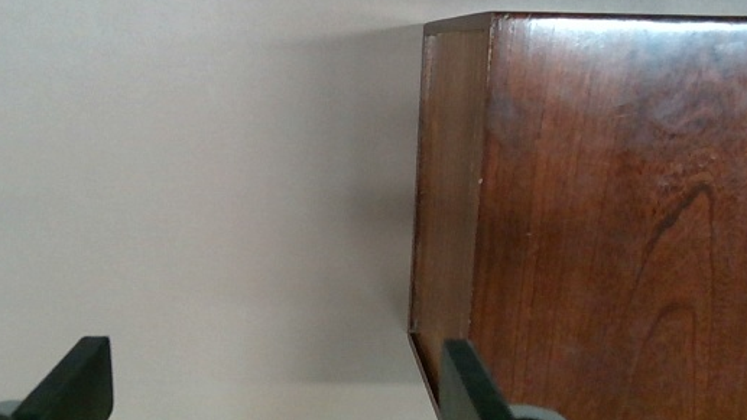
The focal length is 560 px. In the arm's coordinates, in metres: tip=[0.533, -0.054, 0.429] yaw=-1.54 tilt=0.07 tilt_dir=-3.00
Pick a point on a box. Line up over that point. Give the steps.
Box: pixel (610, 237)
Going straight down, the gripper lands at: (298, 151)
Gap right in the picture ≈ 0.224 m
Gap up in the picture ≈ -0.036 m
Picture right, in the arm's axes = (cos(yaw), sin(yaw)) = (cos(-1.54), sin(-1.54)) = (0.031, -1.000)
Picture up, in the arm's axes = (-sin(yaw), cos(yaw)) = (1.000, 0.031)
Move = gap right × picture right + gap up × picture up = 0.224 × (0.031, -1.000) + (-0.036) × (1.000, 0.031) = (-0.029, -0.225) m
Goal = tip + move = (0.533, -0.054) + (-0.029, -0.225) = (0.504, -0.279) m
Distance to move = √((-0.029)² + (-0.225)²) = 0.227 m
Lined up before the move (within 0.02 m)? 0.227 ≥ 0.02, so no
